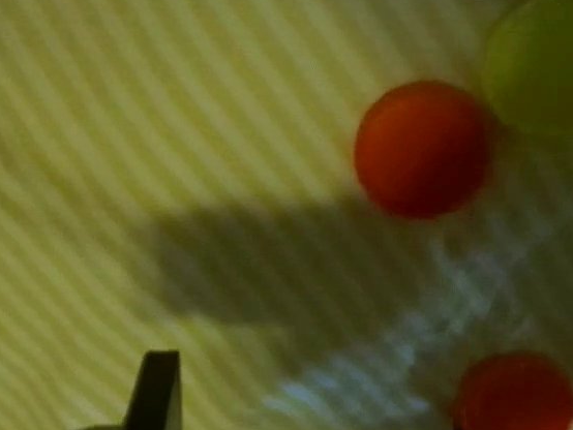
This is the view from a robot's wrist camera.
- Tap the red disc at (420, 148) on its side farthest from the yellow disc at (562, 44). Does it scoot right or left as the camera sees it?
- right
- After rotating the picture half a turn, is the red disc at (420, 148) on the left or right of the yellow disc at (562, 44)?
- right
